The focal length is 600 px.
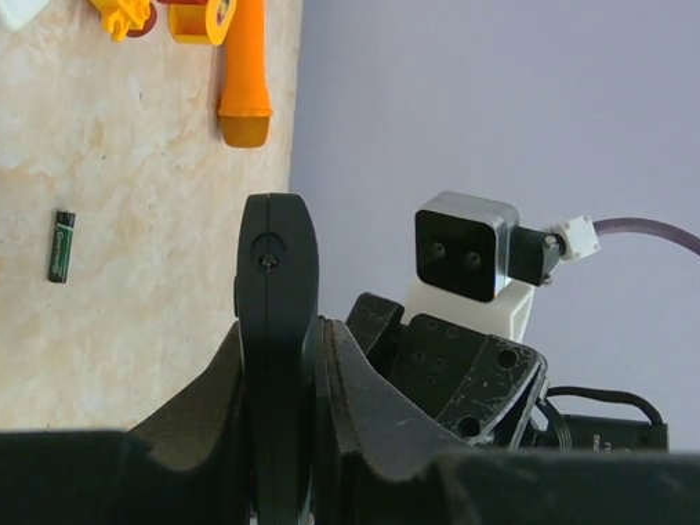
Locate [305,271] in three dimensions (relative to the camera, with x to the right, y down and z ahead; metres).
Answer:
(-0.008, 0.001, 0.100)

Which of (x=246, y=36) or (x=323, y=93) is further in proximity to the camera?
(x=323, y=93)

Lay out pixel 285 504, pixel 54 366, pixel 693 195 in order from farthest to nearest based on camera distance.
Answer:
pixel 693 195
pixel 54 366
pixel 285 504

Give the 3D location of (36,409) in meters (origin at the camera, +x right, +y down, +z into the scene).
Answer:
(-0.191, 0.090, 0.346)

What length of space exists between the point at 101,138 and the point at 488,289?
25.8cm

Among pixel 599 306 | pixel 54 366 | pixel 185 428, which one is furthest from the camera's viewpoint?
pixel 599 306

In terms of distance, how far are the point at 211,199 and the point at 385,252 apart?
1.120ft

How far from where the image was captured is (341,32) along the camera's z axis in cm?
78.6

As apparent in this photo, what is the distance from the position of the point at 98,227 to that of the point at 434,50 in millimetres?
534

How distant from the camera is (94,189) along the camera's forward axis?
37.2 centimetres

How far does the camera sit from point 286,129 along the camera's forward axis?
751 millimetres

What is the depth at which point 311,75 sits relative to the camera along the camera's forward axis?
805mm

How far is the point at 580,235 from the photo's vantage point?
0.282 metres

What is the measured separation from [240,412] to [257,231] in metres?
0.031

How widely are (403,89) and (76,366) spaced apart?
563 mm

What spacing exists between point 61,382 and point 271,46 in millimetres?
434

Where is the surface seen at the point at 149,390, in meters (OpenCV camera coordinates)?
(-0.170, 0.108, 0.490)

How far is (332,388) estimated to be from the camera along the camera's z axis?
111 mm

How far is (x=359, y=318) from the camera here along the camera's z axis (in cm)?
26.9

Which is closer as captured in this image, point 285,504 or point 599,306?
point 285,504

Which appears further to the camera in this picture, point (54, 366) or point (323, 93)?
point (323, 93)

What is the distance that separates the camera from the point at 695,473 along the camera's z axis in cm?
3.7

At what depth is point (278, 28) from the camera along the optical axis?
0.666 meters
